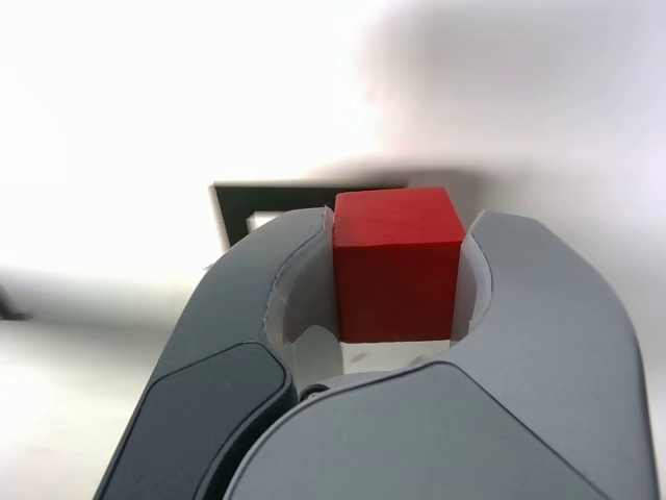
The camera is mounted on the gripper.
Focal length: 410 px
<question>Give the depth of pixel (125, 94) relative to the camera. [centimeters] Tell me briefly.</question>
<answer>Close to 18.3 cm.</answer>
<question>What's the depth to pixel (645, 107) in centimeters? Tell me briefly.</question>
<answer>Around 16.1 cm.</answer>
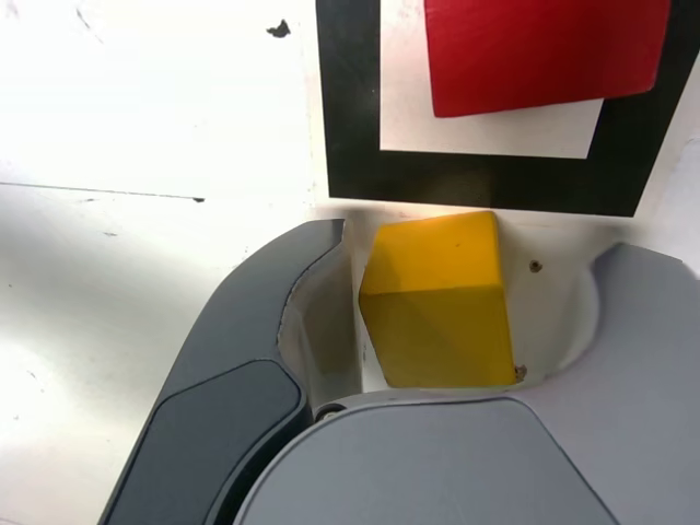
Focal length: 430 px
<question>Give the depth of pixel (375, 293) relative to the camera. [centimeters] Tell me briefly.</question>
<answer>Close to 11.8 cm.</answer>
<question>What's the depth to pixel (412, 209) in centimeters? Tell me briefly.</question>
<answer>Around 14.6 cm.</answer>
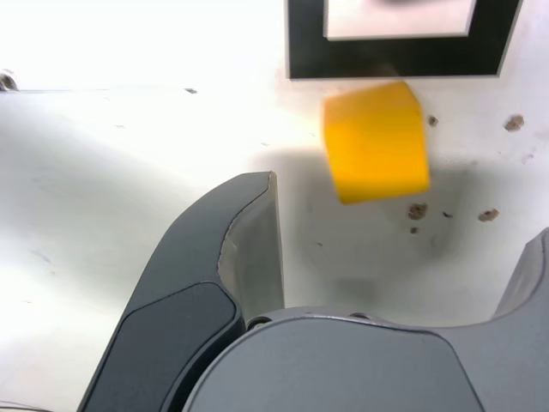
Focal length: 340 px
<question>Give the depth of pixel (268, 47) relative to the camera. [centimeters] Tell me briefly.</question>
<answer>Close to 16.1 cm.</answer>
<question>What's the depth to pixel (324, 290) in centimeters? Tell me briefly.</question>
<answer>Around 25.0 cm.</answer>
